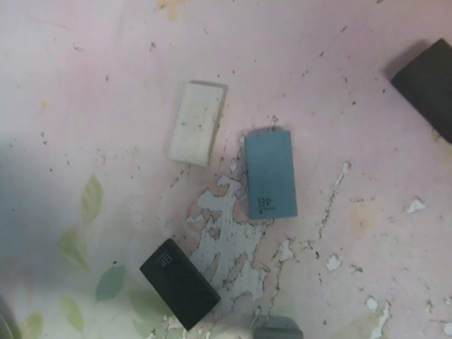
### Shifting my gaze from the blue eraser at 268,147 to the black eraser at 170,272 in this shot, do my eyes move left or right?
left

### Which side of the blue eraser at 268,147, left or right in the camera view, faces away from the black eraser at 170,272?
right

